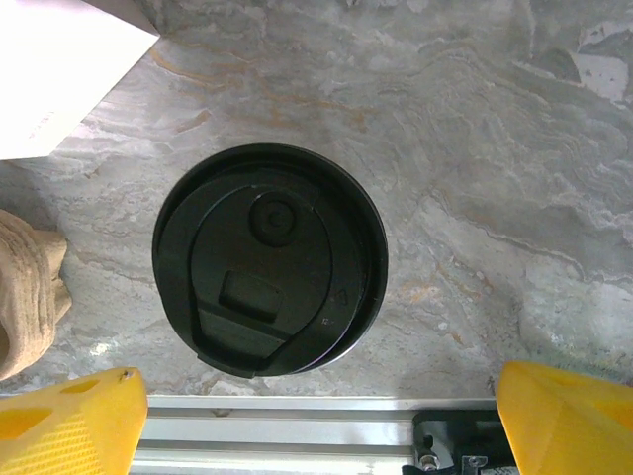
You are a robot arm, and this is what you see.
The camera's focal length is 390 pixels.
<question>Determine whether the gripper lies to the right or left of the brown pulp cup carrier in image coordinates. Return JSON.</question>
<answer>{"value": "right"}</answer>
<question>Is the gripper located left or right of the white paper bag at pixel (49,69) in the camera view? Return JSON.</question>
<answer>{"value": "right"}</answer>
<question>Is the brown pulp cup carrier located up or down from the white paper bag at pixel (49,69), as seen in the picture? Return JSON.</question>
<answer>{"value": "down"}</answer>
